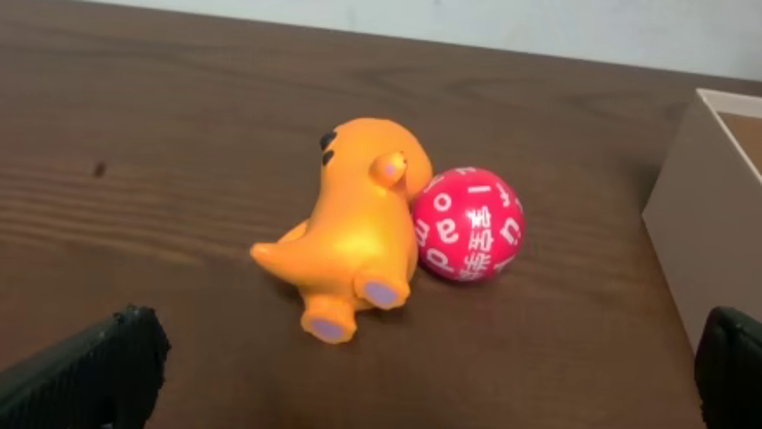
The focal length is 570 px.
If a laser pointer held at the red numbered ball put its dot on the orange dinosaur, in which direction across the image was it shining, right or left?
Left.
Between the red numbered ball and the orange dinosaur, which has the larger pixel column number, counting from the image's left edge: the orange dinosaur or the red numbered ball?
The red numbered ball.
